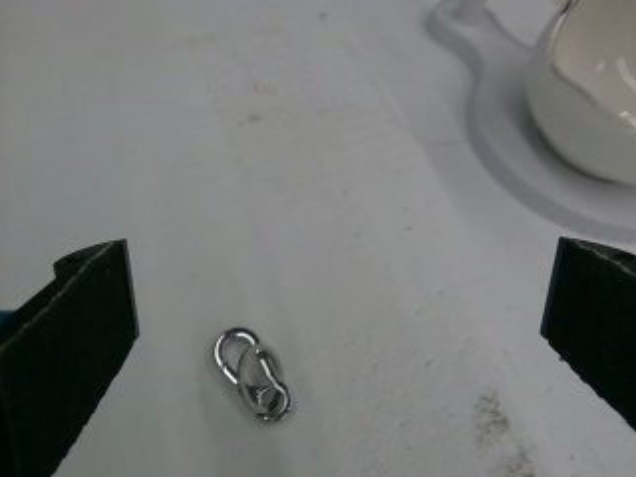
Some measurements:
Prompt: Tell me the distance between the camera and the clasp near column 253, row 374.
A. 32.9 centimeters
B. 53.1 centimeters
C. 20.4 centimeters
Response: C.

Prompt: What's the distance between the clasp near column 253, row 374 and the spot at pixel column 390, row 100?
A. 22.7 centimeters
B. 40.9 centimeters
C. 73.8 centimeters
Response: A.

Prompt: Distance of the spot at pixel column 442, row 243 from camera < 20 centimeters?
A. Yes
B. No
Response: B.

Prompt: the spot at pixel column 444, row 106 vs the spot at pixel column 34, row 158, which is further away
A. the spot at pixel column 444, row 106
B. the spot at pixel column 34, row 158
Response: A.

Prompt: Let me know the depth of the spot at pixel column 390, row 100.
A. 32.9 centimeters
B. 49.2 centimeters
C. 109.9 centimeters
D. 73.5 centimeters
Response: A.

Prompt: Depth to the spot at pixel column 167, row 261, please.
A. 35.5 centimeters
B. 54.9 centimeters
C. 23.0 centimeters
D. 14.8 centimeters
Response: C.

